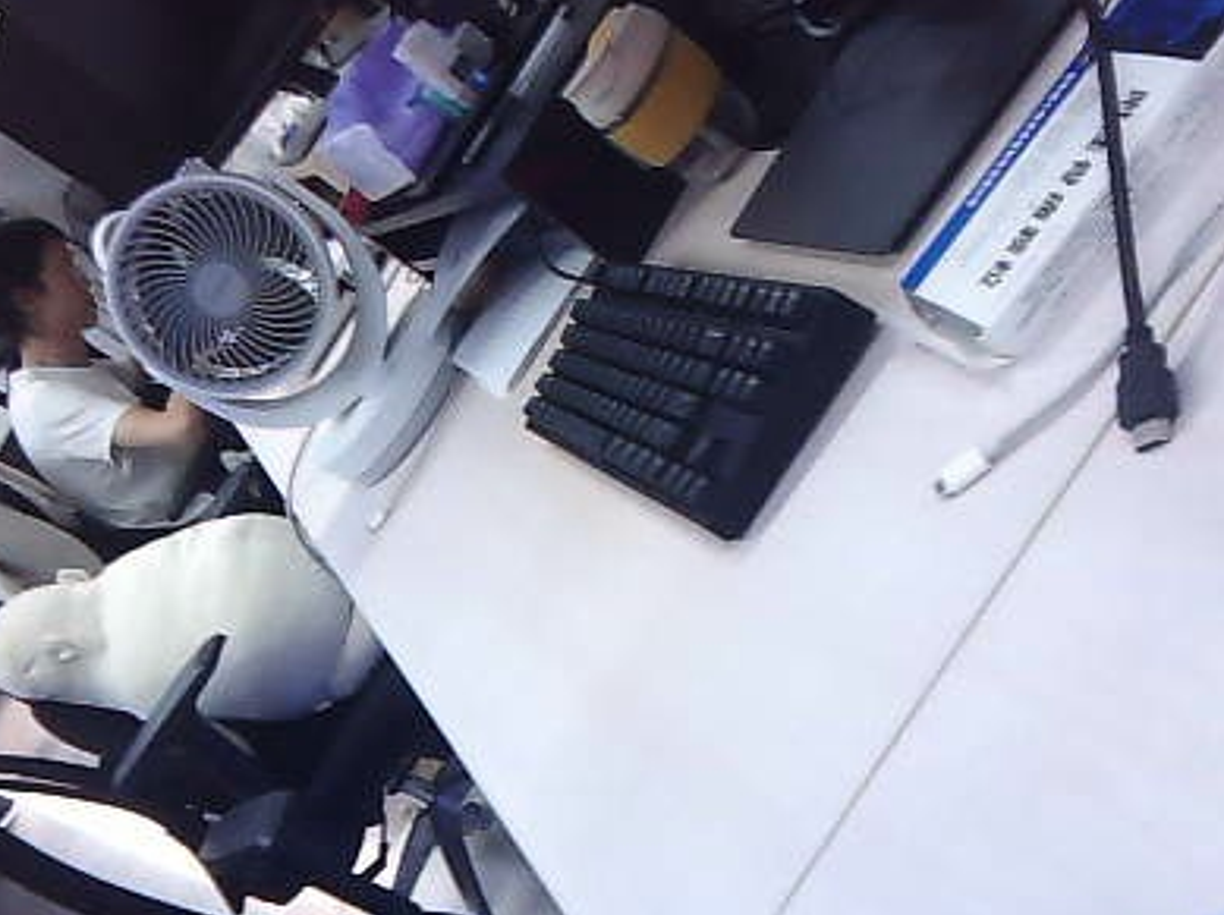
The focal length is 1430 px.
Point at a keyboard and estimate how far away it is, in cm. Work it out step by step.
Location: (690, 378)
Endpoints: (632, 486), (748, 280)
Apparent size = √((748 - 632)² + (486 - 280)²) = 236 px
Real size ≈ 12.9 cm
Depth = focal length × real size / apparent size = 1430 × 12.9 / 236 = 78.2 cm
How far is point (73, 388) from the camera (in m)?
2.905
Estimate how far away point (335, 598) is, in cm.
205.9
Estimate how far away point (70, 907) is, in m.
1.780
